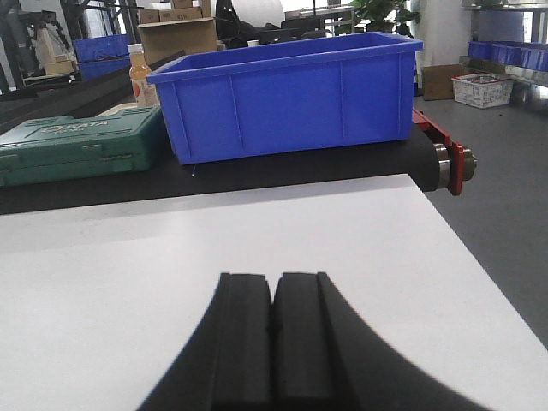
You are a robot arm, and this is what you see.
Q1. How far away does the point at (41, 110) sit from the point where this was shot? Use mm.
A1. I'd estimate 1488mm.

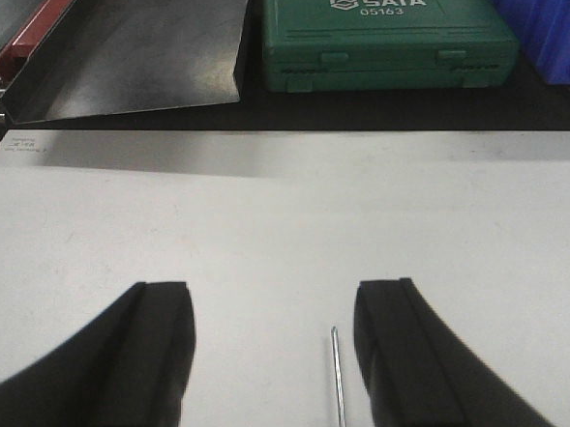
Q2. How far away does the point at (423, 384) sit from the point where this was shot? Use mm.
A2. I'd estimate 80mm.

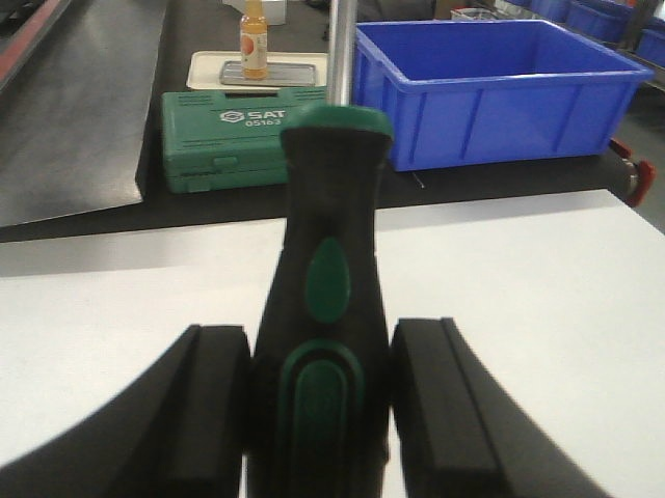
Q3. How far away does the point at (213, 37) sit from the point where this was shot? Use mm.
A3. I'd estimate 1529mm.

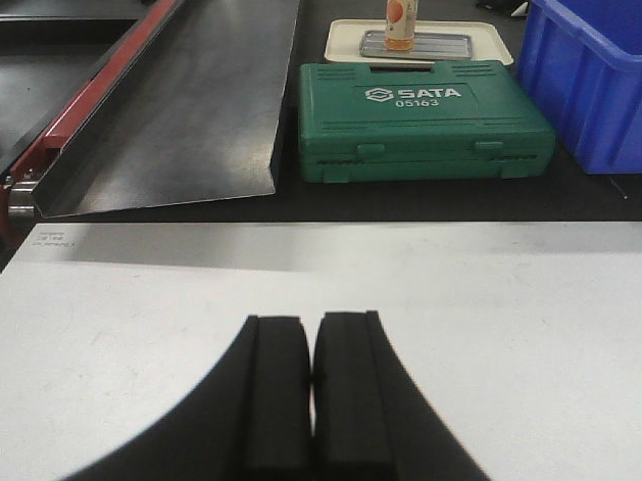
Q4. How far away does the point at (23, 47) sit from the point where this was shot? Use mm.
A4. I'd estimate 1421mm.

